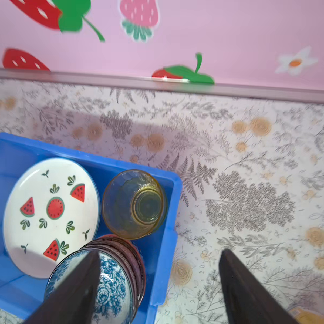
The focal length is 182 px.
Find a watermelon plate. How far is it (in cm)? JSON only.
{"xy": [49, 213], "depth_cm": 35.8}
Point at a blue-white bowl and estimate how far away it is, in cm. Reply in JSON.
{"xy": [117, 283], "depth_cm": 23.6}
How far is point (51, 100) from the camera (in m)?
0.462
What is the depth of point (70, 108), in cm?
44.9
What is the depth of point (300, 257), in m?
0.310
